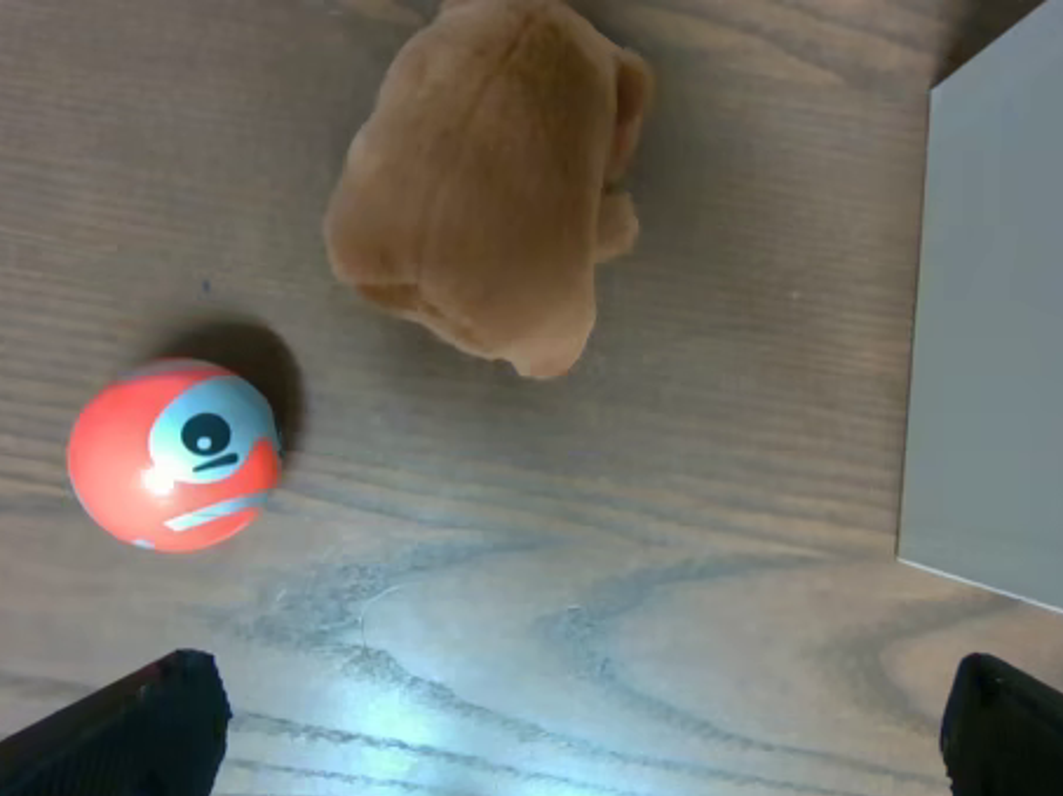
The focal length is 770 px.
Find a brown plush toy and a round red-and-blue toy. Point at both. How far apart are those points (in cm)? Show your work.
Brown plush toy: pixel (482, 212), depth: about 20.5 cm
Round red-and-blue toy: pixel (174, 444), depth: about 21.2 cm
Difference across the image: about 10.7 cm
Depth difference = 21.2 - 20.5 = 0.7 cm
Straight-line distance = sqrt(difference across the image^2 + depth difference^2) = sqrt(10.7^2 + 0.7^2) = 10.7 cm
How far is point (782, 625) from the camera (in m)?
0.291
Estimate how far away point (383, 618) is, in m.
0.273
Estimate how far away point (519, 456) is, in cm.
27.9
